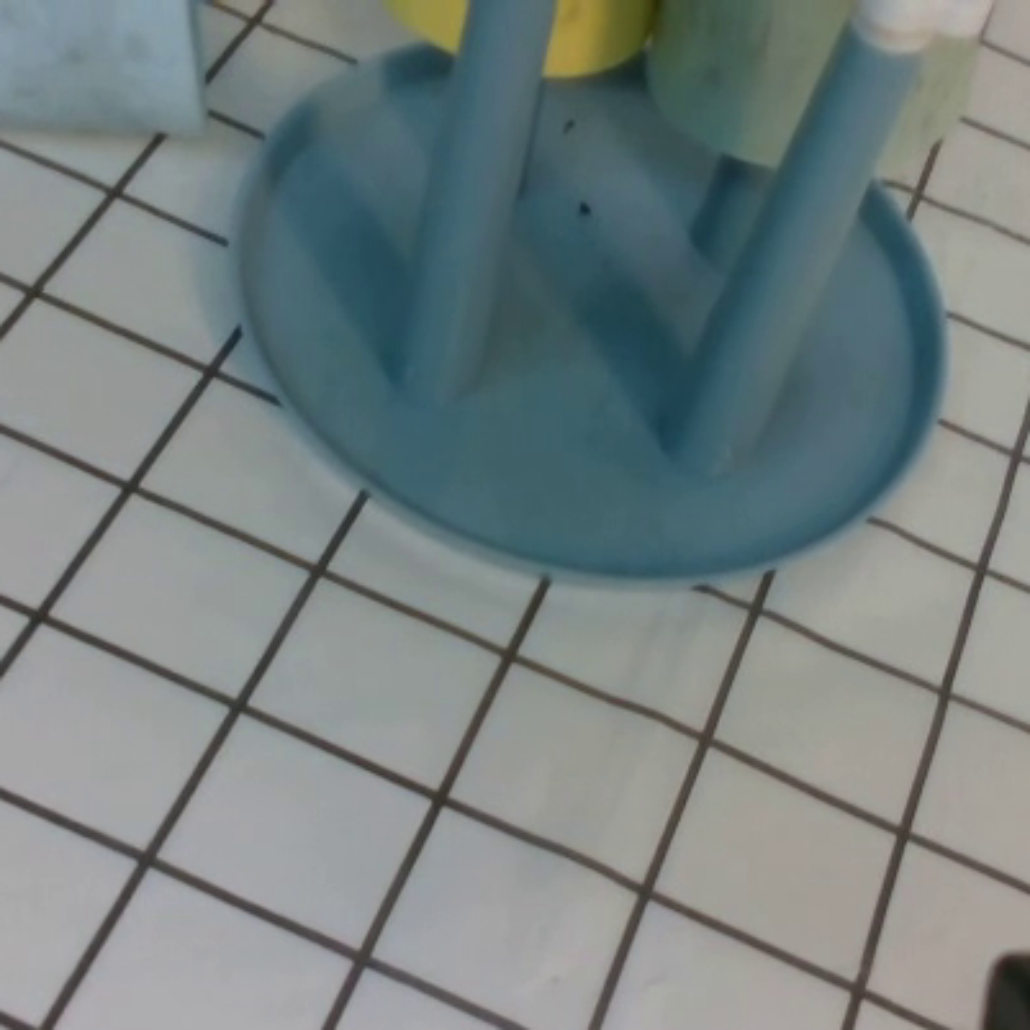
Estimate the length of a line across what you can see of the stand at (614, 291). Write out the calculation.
Physical size ≈ 18.7 cm
Endpoints: (240, 291), (936, 291)
Size in the image = 936 - 240 = 696 px
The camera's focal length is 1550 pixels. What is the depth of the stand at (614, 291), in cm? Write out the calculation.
Depth = focal length · physical size / size in the image = 1550 · 18.7 / 696 = 41.6 cm
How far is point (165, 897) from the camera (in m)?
0.316
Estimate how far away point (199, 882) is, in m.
0.318
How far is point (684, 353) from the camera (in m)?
0.408
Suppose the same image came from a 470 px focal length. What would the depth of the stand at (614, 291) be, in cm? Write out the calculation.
Depth = focal length · physical size / size in the image = 470 · 18.7 / 696 = 12.6 cm
